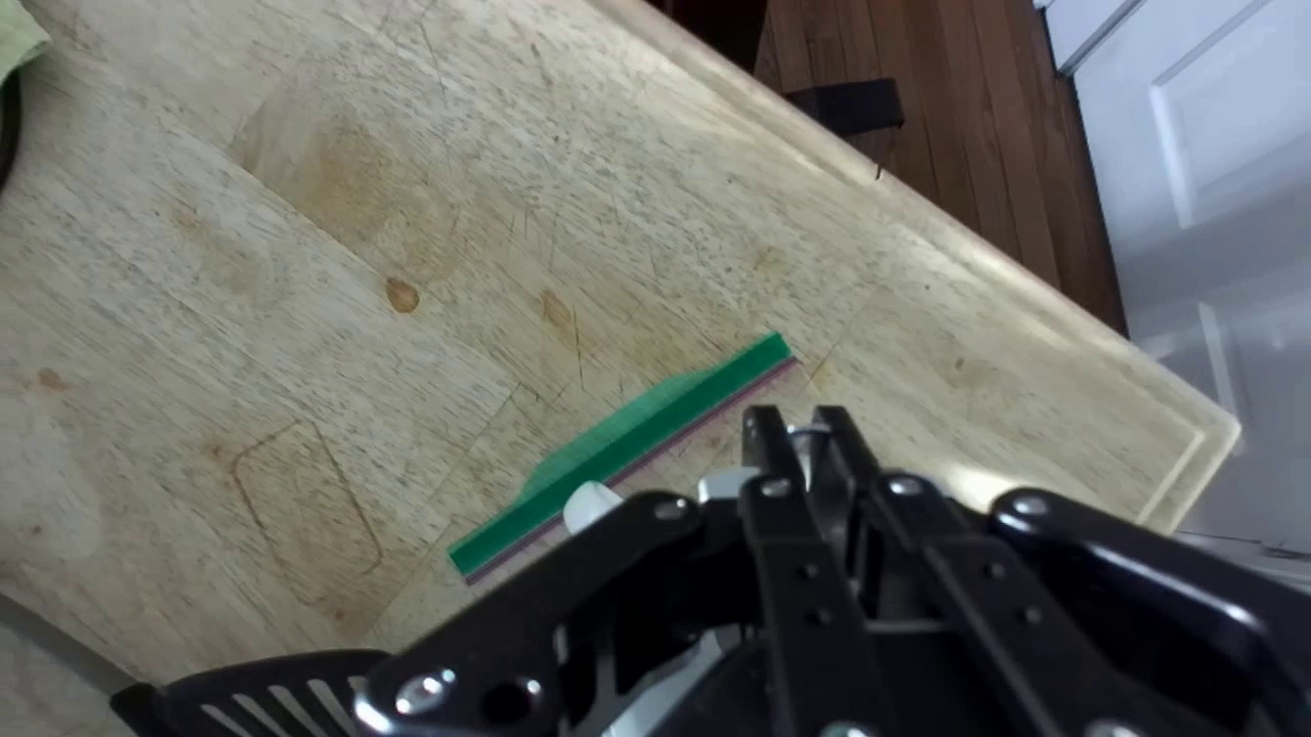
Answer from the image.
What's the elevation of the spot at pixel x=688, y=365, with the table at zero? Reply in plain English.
Its height is 0 millimetres.

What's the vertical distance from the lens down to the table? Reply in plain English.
The camera is at 317 millimetres.

